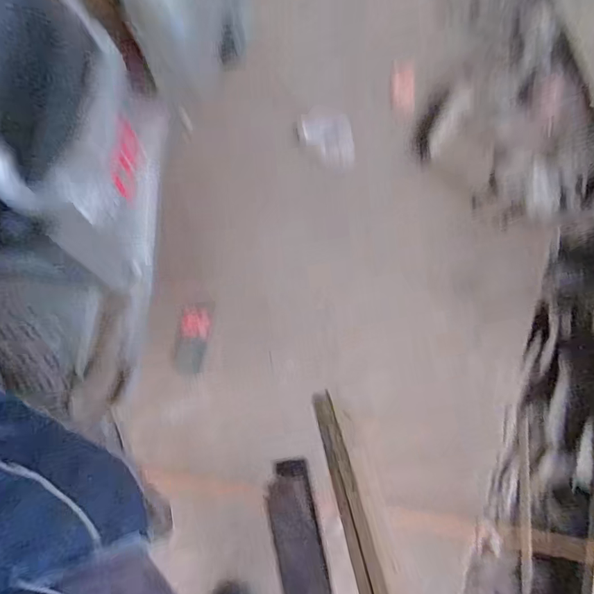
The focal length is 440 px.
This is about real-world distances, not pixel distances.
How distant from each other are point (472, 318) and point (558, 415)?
0.307m

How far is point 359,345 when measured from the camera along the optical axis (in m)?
1.072

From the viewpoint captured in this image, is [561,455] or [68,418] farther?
[561,455]

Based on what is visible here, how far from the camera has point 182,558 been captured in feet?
3.142

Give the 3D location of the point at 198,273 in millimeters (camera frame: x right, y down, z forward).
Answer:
(-246, -60, 1092)

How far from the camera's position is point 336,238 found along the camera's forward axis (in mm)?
1112

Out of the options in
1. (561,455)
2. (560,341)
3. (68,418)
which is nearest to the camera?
(68,418)

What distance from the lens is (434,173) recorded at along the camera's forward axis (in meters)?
1.187

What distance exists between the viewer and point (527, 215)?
111.4 cm

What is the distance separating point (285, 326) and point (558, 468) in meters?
0.727

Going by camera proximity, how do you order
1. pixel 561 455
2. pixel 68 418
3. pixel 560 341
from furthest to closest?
pixel 560 341, pixel 561 455, pixel 68 418

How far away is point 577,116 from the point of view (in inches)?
47.19

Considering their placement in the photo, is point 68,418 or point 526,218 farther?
point 526,218

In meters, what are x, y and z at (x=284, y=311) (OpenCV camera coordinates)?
(-0.032, 0.035, 1.080)

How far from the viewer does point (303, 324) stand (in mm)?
1071

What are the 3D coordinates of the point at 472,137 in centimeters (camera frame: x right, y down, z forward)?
(47.7, -43.2, 118.1)

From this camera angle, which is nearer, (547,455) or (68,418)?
(68,418)

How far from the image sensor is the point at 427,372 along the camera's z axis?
107.6cm

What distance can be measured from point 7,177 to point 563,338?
1237mm

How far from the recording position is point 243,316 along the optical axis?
3.587 feet

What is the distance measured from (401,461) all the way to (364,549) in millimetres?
631

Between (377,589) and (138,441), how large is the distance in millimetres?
742
